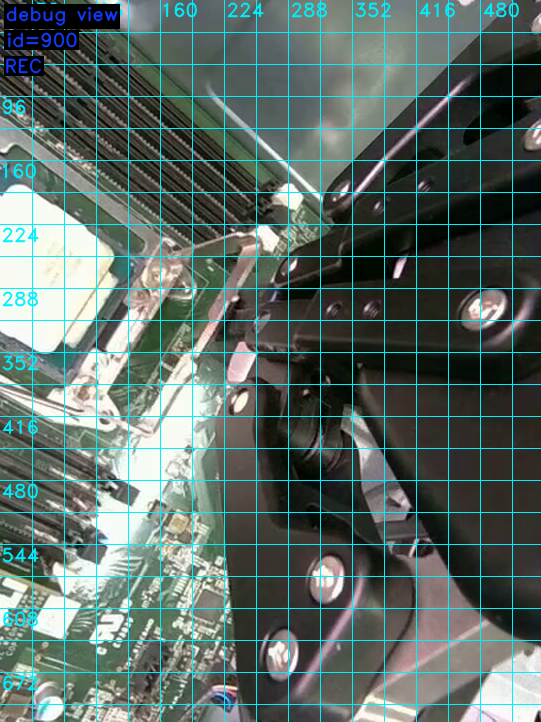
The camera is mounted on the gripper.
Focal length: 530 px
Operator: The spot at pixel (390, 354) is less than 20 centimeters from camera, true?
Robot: Yes
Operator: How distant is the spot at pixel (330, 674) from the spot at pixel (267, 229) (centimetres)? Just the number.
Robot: 16.1
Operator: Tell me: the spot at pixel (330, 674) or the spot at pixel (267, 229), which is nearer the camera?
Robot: spot at pixel (330, 674)
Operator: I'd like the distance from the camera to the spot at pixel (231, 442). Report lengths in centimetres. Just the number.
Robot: 11.1
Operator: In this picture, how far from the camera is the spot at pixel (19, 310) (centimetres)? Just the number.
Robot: 16.4
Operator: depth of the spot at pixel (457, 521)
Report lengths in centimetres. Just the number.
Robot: 6.1
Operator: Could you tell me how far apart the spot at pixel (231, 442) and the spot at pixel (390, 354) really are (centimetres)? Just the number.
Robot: 4.6
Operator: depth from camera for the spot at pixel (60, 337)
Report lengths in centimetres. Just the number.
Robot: 17.1
